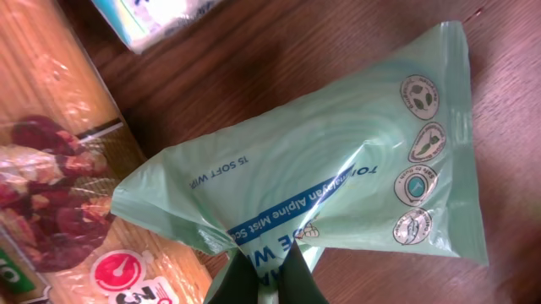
Question: Of the spot at (x=112, y=185) and the spot at (x=252, y=259), which has the smaller depth?
Answer: spot at (x=252, y=259)

Question: Of the spot at (x=509, y=43) and the spot at (x=208, y=202), which has the smaller depth?
Answer: spot at (x=208, y=202)

Question: the camera and the spot at (x=313, y=147) more than 6 in apart?
Answer: No.

Question: depth from camera for the spot at (x=296, y=249)
(Unit: inches)
Answer: 3.2

